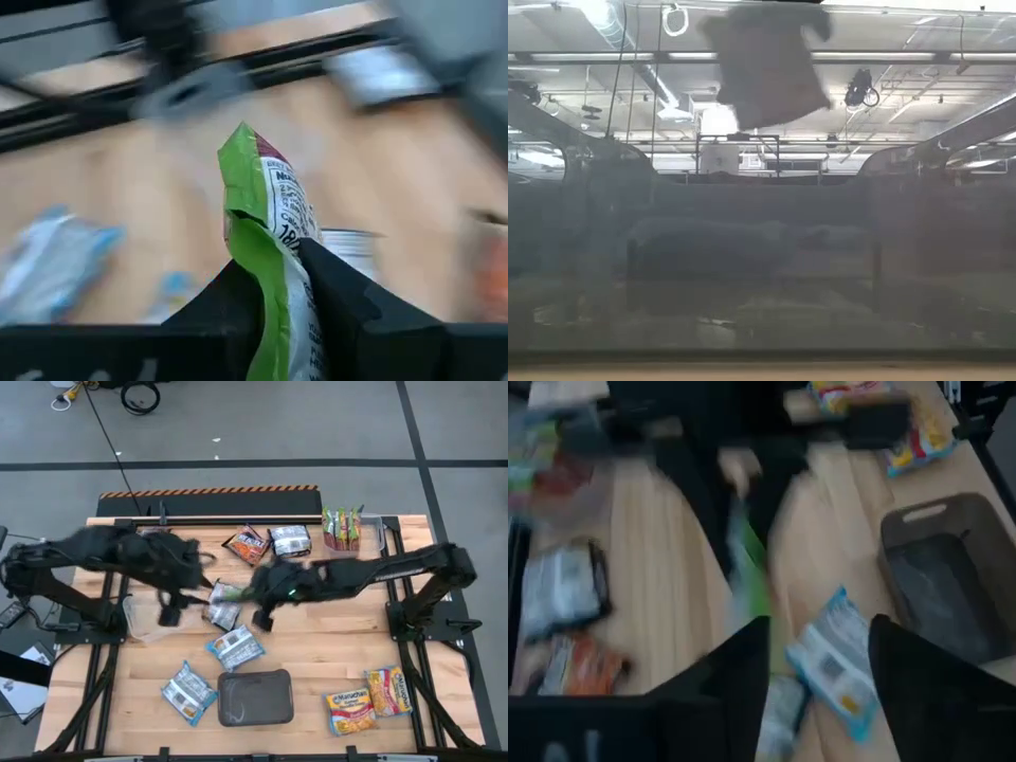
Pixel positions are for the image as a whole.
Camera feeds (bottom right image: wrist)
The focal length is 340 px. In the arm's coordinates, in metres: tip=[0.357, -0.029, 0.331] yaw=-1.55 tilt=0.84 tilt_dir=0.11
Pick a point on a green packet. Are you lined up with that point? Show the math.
Green packet: at (748, 572)
Spot straight below the gripper: (833, 723)
Offset right in the image ≈ -0.039 m
Offset up in the image ≈ 0.051 m
Image right, in the arm's axes = (cos(yaw), sin(yaw)) = (cos(-1.55), sin(-1.55)) = (0.021, -1.000)
Image up, in the arm's axes = (-sin(yaw), cos(yaw)) = (1.000, 0.021)
Move = offset right × image right + offset up × image up = -0.039 × (0.021, -1.000) + 0.051 × (1.000, 0.021) = (0.050, 0.040) m
Goal = tip + move = (0.357, -0.029) + (0.050, 0.040) = (0.407, 0.011) m
Length of the move = √(0.050² + 0.040²) = 0.064 m
Lined up (within 0.02 m)? 0.064 ≥ 0.02, so no
